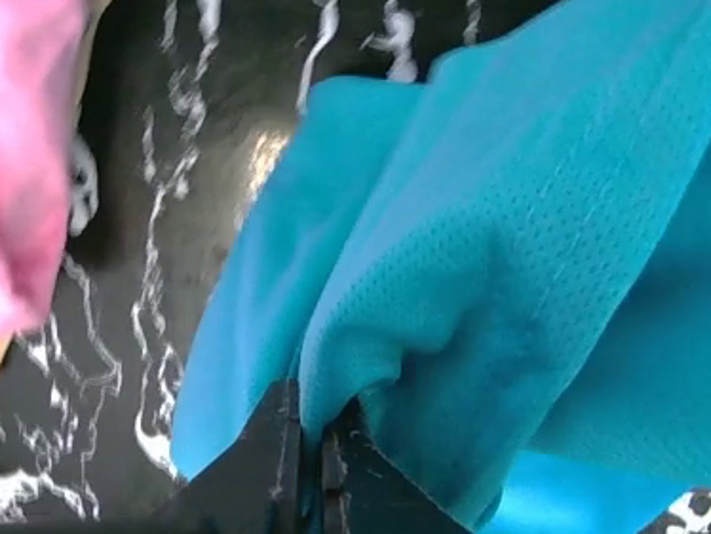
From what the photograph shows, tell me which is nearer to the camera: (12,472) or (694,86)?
(694,86)

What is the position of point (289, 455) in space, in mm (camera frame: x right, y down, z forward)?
(-9, 27, 105)

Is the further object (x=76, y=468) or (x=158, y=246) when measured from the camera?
(x=76, y=468)

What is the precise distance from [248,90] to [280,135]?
0.02 meters

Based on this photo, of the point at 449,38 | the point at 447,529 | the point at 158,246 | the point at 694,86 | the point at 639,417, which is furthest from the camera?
the point at 158,246

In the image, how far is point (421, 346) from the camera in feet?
0.44

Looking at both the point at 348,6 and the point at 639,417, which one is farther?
the point at 348,6

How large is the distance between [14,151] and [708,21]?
208 mm

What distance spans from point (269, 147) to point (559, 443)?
15.1 cm

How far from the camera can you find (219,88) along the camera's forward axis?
10.87 inches

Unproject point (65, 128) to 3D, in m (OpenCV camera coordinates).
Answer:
(-0.101, -0.048, 0.257)

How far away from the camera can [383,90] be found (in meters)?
0.26

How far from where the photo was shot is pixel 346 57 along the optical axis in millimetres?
268

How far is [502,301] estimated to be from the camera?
0.14 meters

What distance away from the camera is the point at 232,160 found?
28.2cm

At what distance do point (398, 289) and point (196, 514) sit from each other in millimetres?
60

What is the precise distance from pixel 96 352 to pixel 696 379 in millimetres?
231

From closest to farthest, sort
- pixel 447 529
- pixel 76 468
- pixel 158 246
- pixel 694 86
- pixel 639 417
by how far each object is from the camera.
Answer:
pixel 447 529 → pixel 694 86 → pixel 639 417 → pixel 158 246 → pixel 76 468

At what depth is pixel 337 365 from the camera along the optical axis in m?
0.13

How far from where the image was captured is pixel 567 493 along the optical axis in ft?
0.82

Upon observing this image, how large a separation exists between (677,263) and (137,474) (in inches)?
9.37

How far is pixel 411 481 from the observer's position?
95 mm

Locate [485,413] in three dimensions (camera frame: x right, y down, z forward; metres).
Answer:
(0.024, 0.028, 0.139)
